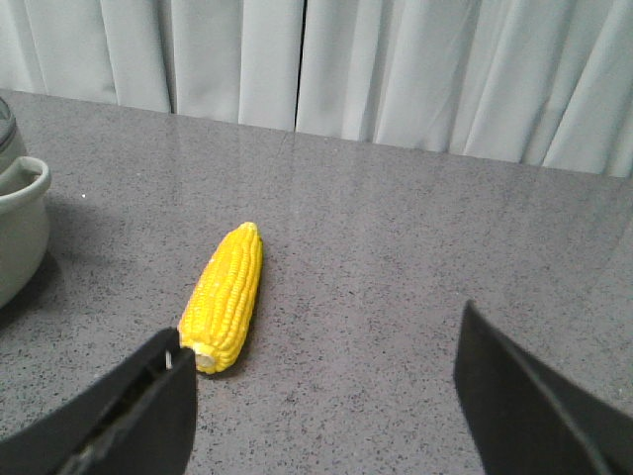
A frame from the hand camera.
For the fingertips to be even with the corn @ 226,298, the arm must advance 24.2 centimeters.
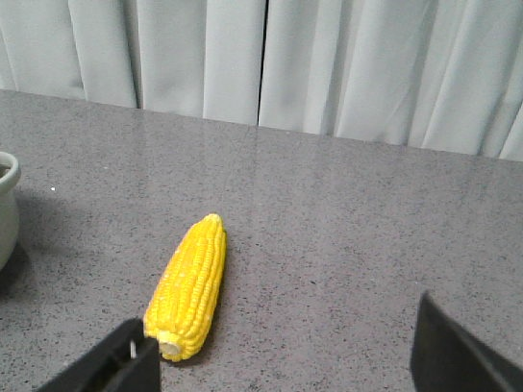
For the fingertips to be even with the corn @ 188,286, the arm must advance 24.1 centimeters.
